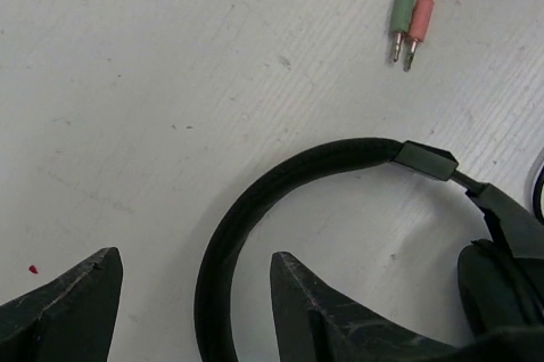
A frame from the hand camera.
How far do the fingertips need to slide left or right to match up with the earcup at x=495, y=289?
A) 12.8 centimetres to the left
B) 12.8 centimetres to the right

B

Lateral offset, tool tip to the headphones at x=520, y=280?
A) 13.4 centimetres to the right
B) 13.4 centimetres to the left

A

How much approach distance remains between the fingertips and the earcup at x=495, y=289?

1.4 centimetres

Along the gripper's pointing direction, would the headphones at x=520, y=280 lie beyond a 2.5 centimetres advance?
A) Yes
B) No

B

